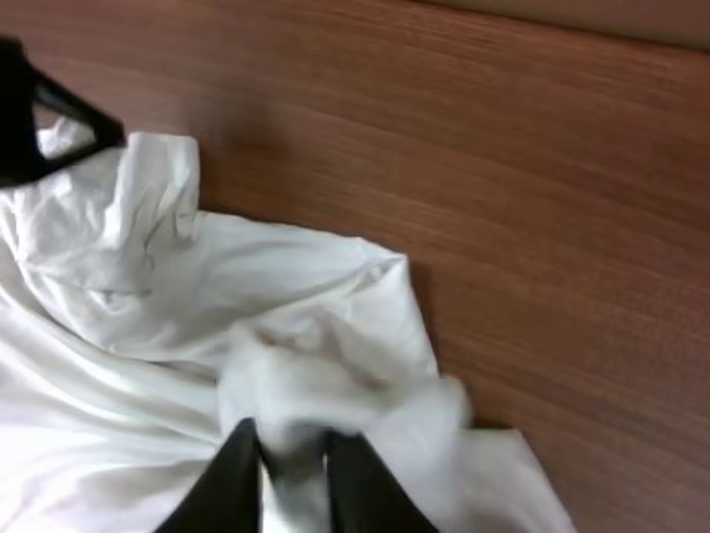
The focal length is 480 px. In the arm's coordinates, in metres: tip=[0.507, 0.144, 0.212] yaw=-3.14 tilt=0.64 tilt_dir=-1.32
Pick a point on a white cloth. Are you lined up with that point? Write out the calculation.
White cloth: at (117, 319)
Spot straight below the gripper: (367, 383)
Gap right in the picture ≈ -0.179 m
Gap up in the picture ≈ 0.042 m
Picture right, in the arm's axes = (cos(yaw), sin(yaw)) = (cos(-3.14), sin(-3.14)) = (-1.000, -0.002)
Picture up, in the arm's axes = (-sin(yaw), cos(yaw)) = (0.002, -1.000)
Move = gap right · picture right + gap up · picture up = -0.179 · (-1.000, -0.002) + 0.042 · (0.002, -1.000) = (0.179, -0.042) m
Goal = tip + move = (0.507, 0.144) + (0.179, -0.042) = (0.686, 0.102) m
Distance to move = √(0.179² + (-0.042)²) = 0.184 m
Lined up (within 0.02 m)? 0.184 ≥ 0.02, so no
